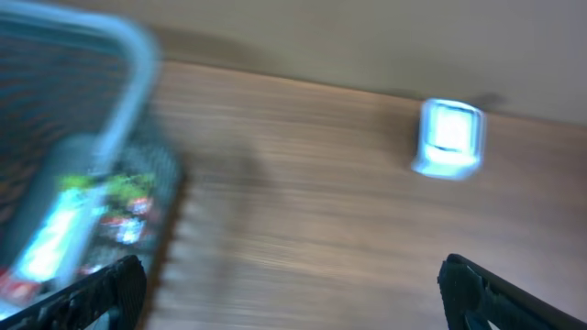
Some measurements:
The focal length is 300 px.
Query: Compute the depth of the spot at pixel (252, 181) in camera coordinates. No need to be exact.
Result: ~21 in.
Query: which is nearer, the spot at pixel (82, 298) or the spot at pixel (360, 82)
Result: The spot at pixel (82, 298).
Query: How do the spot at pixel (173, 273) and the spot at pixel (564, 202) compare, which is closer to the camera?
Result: The spot at pixel (173, 273).
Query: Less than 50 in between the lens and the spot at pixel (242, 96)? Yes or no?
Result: Yes.
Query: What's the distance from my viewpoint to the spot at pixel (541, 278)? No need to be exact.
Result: ~20 in.
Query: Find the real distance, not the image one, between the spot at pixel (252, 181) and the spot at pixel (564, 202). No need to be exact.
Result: ~24 in.
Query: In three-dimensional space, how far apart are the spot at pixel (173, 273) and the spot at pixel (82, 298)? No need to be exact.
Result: ~18 in.
